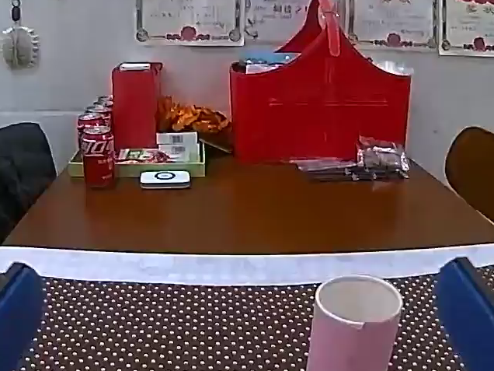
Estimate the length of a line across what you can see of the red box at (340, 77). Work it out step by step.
Physical size ≈ 39.3 cm
Endpoints: (230, 82), (401, 75)
Size in pixels = √((401 - 230)² + (82 - 75)²) = 171 px
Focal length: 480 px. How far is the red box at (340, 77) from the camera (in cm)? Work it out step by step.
Distance from the camera = focal length × physical size / size in pixels = 480 × 39.3 / 171 = 110.3 cm
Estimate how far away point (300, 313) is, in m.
0.543
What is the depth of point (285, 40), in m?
1.220
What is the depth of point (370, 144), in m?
1.072
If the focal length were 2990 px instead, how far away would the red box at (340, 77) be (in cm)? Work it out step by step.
Distance from the camera = focal length × physical size / size in pixels = 2990 × 39.3 / 171 = 687.2 cm
